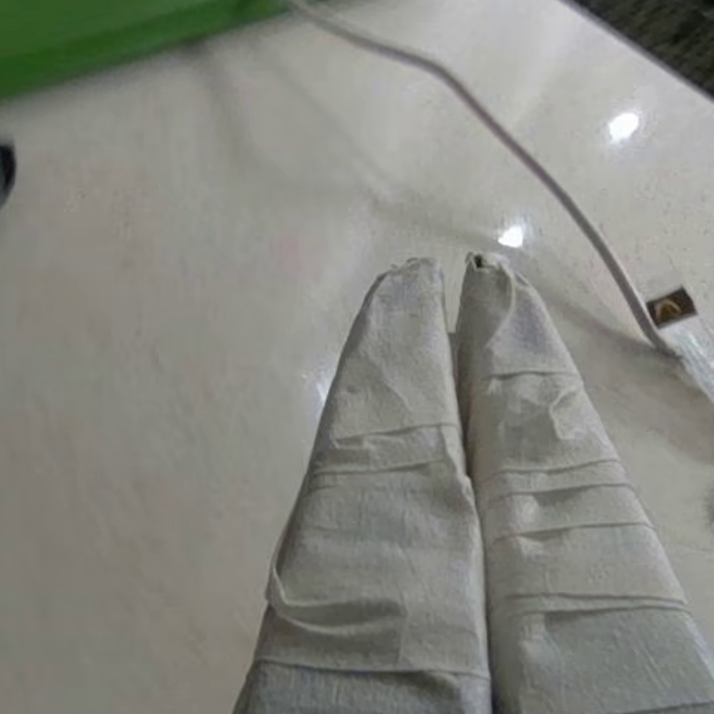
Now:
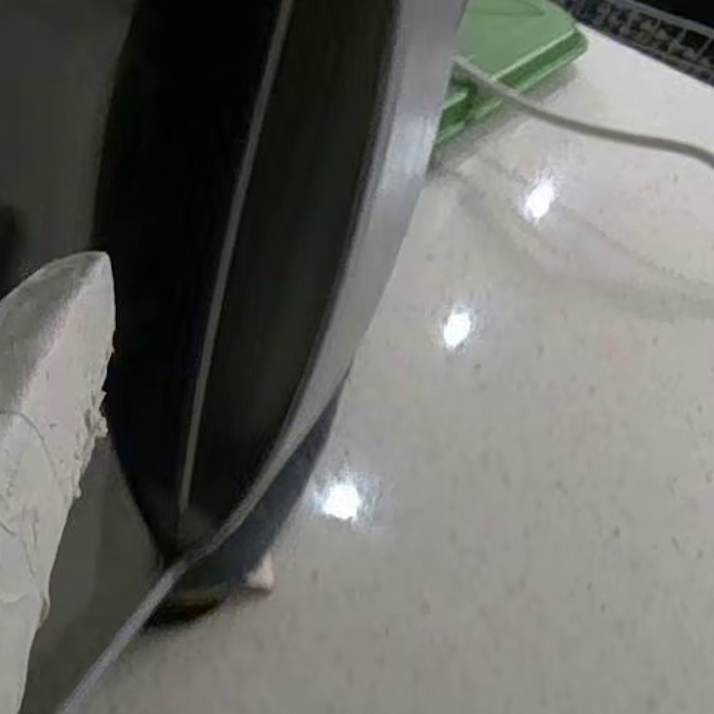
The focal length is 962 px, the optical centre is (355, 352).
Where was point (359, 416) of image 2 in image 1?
out of view
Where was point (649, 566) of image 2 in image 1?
[195, 437]
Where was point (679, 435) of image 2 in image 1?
[304, 333]
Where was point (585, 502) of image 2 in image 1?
[165, 375]
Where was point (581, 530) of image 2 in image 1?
[145, 397]
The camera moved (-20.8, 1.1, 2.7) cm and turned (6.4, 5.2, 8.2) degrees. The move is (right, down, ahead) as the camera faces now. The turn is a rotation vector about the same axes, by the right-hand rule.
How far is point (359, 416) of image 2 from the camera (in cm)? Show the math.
Same point in image 1: out of view, so can't triangulate
Depth by eye ~ 39.0 cm
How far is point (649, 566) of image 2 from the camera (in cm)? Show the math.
Same point in image 1: (195, 437)
Lens distortion: small
Corrected for the turn = (195, 437) rotated by (-6.4, -5.2, -8.2) degrees = (122, 579)
Parallax in x = 122 - 649 = -527 px
Pixels from centre = 122 - 355 = -233 px
Depth = (focal length * move right - pixels from centre * move ahead) / parallax = (962 * (-20.8) - (-233) * 2.7) / (-527) = (-20009.6 - (-629.1)) / (-527) = -19380.5 / (-527) = 36.8 cm
